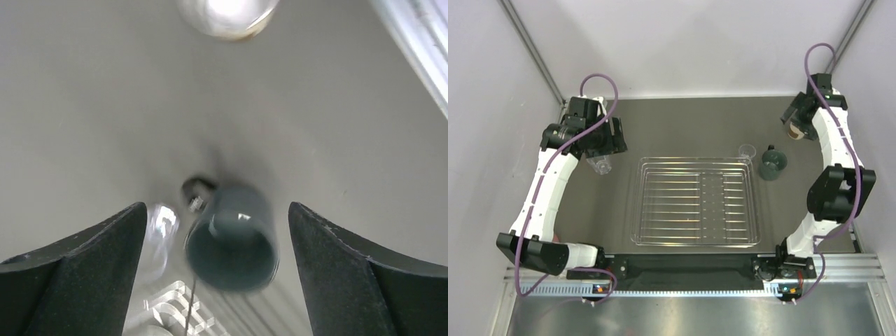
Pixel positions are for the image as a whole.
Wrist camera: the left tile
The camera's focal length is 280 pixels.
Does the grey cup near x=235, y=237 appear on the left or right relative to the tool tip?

Right

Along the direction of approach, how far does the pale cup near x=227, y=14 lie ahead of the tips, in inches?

8.2 in

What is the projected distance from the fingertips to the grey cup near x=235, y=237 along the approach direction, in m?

0.073 m

